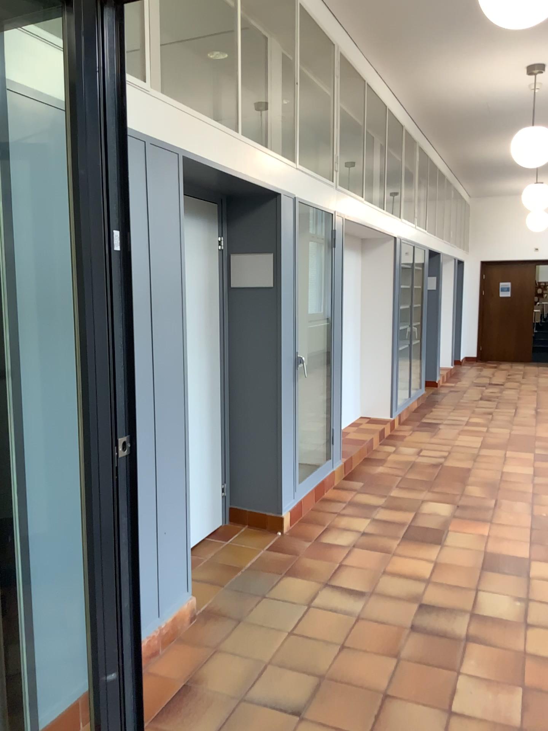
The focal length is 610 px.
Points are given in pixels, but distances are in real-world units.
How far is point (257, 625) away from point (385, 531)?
1.37 metres

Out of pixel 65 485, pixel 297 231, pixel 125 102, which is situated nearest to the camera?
pixel 65 485

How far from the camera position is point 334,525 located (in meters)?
4.02

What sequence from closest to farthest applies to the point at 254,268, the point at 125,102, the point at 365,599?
1. the point at 125,102
2. the point at 365,599
3. the point at 254,268

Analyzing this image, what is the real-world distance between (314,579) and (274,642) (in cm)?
63

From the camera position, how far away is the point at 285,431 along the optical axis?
390cm

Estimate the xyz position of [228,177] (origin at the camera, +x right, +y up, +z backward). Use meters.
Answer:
(-0.25, 1.02, -3.44)

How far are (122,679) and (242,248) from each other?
2.71m

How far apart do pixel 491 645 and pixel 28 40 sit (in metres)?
2.94

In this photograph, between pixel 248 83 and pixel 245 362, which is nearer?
pixel 248 83

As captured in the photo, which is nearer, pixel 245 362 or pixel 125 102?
pixel 125 102

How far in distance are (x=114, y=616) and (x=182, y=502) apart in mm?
1145

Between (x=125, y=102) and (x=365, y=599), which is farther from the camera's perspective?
(x=365, y=599)

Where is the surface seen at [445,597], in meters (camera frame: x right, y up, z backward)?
(0.87, -1.21, -3.08)

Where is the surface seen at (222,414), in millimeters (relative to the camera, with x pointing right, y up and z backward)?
(-329, -371, -3973)

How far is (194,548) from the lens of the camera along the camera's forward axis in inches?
142

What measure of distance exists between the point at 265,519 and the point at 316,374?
4.34ft

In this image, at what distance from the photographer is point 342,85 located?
4.75 meters

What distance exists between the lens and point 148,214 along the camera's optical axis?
2.48 meters

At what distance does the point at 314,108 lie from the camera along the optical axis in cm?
438

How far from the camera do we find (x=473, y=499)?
4508 mm

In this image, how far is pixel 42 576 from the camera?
203cm

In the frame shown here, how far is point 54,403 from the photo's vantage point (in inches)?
82.2
